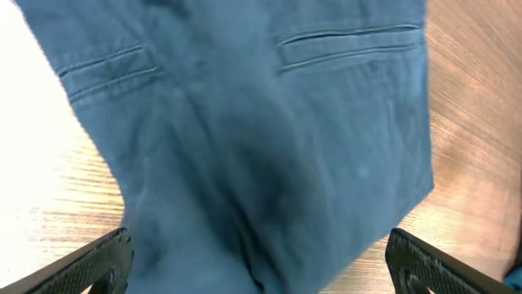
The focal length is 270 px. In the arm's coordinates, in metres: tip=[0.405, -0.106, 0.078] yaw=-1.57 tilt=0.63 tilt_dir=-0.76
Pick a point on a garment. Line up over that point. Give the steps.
Garment: at (249, 100)
Where the gripper would land: (198, 196)
Gap right in the picture ≈ 0.035 m
Gap up in the picture ≈ 0.065 m
Picture right, in the arm's axes = (cos(yaw), sin(yaw)) = (cos(-1.57), sin(-1.57)) = (0.001, -1.000)
Picture up, in the arm's axes = (-sin(yaw), cos(yaw)) = (1.000, 0.001)
Move = gap right × picture right + gap up × picture up = 0.035 × (0.001, -1.000) + 0.065 × (1.000, 0.001) = (0.065, -0.035) m
Goal = tip + move = (0.405, -0.106) + (0.065, -0.035) = (0.470, -0.141) m
Length of the move = √(0.065² + (-0.035)²) = 0.074 m
Lined up before the move (within 0.02 m)? 0.074 ≥ 0.02, so no
